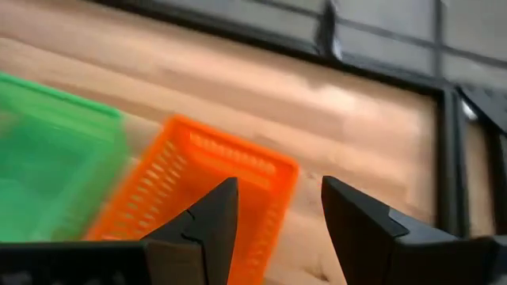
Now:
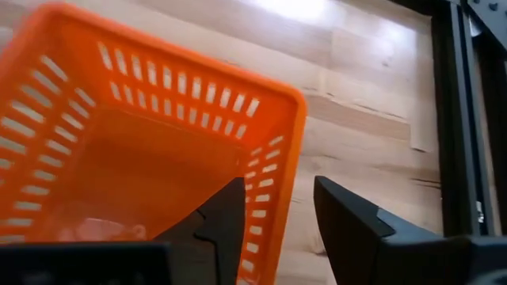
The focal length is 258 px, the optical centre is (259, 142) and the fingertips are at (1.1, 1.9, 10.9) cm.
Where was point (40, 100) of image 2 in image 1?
[163, 162]
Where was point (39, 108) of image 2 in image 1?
[162, 165]
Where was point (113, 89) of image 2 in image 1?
[197, 152]
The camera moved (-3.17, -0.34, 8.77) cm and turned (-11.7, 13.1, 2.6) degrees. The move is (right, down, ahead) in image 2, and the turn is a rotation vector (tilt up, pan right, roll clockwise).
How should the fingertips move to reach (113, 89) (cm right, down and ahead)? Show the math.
In image 1: (197, 152)
Lens distortion: small, but the parallax is too slight for a reliable depth
Estimated depth ~ 13.3 cm
Right of the camera = (x - centre x) * depth / focal length = (113 - 259) * 13.3 / 258 = -7.5 cm
Down from the camera = (y - centre y) * depth / focal length = (89 - 142) * 13.3 / 258 = -2.7 cm
Offset = (right, down, depth) - fingertips = (-7.5, -2.7, 13.3) - (1.1, 1.9, 10.9) = (-8.6, -4.6, 2.4) cm
Between the fingers? no
